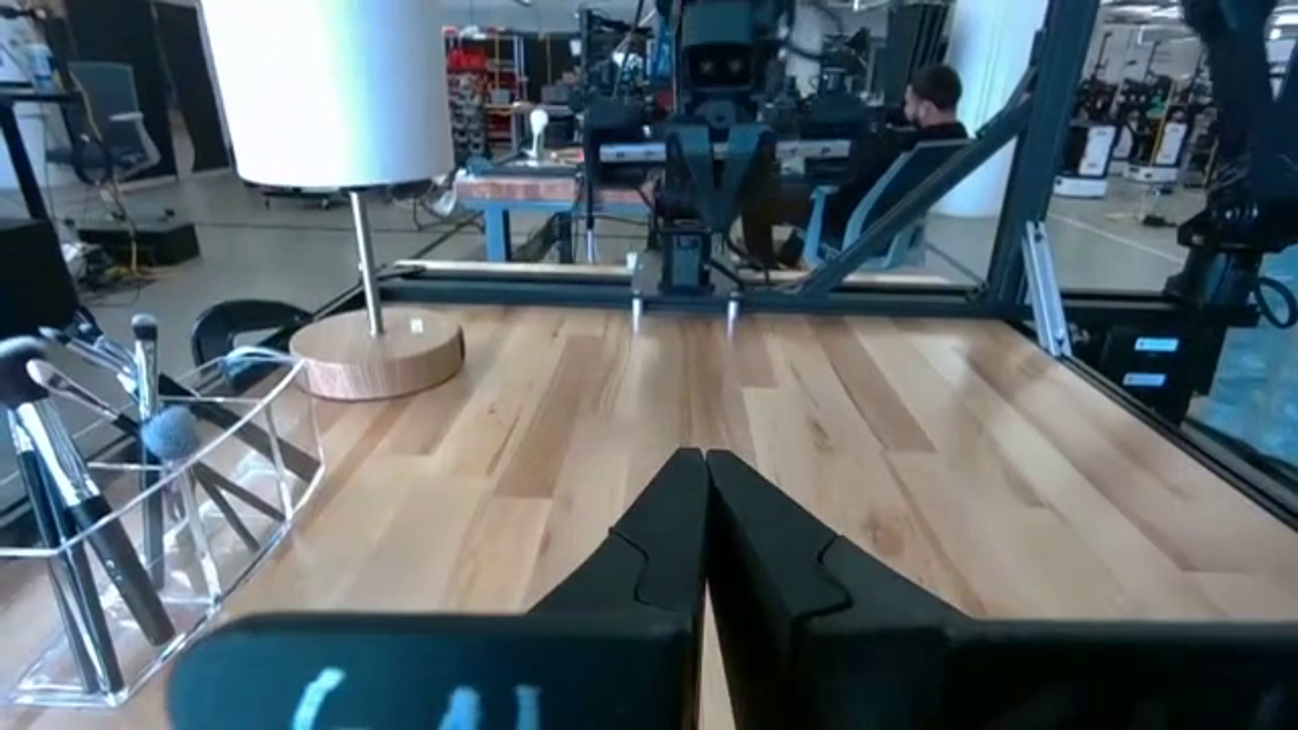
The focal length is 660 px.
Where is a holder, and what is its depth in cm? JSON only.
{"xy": [92, 635], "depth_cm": 26.5}
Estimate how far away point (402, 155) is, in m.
0.47
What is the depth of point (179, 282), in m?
3.51
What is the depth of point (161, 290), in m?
3.35
